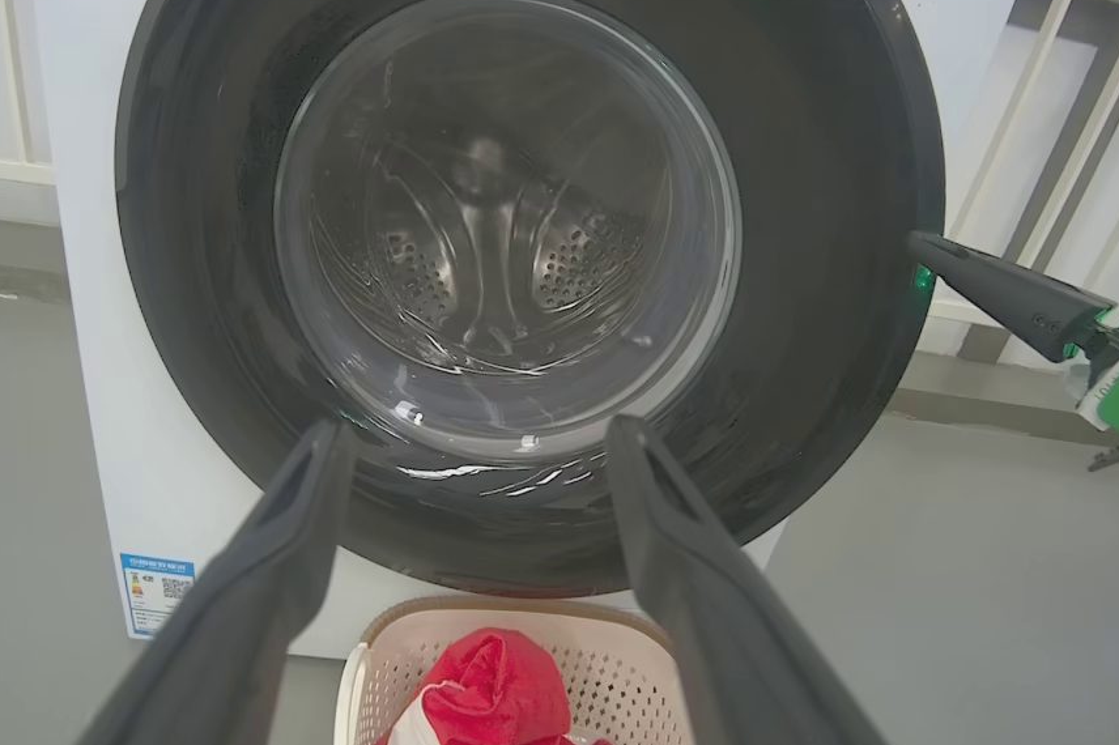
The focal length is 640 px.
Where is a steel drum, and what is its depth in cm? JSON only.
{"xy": [490, 258], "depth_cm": 49.0}
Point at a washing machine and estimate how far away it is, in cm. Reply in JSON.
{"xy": [152, 503], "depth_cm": 54.9}
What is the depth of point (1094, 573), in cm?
101.0
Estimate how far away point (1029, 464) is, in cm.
131.4
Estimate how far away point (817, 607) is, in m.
0.85
